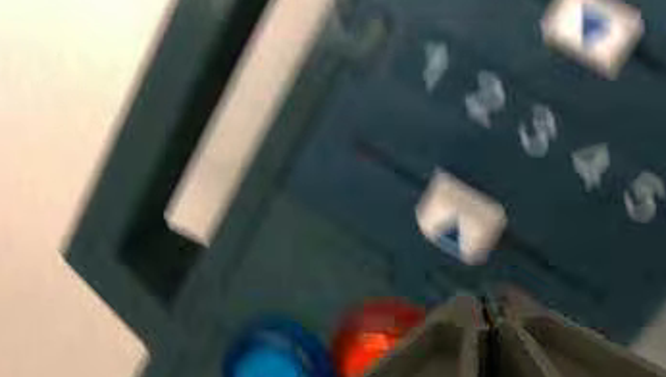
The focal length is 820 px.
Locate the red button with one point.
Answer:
(372, 329)

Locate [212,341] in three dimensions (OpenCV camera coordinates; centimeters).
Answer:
(-3.4, 4.4, 24.5)

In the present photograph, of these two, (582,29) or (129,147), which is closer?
(582,29)

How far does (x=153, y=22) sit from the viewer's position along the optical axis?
0.322 m

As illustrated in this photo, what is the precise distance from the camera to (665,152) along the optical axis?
0.195 m

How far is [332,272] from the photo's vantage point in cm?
23.0

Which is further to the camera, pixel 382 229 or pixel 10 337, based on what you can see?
pixel 10 337

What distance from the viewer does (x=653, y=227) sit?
0.201 meters

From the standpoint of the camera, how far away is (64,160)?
0.352m

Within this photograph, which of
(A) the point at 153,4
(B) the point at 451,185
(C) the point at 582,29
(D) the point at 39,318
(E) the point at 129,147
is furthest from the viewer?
(D) the point at 39,318

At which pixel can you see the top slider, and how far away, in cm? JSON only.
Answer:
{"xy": [591, 24], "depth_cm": 18.9}

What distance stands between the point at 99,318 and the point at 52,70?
0.107 meters

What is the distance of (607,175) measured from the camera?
0.659ft

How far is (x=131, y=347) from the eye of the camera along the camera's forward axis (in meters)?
0.366

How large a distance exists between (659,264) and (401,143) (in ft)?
0.243

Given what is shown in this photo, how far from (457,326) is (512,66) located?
0.338 ft

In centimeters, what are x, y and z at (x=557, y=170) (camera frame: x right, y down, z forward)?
(5.8, -0.5, 20.5)

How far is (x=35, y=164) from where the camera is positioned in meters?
0.357
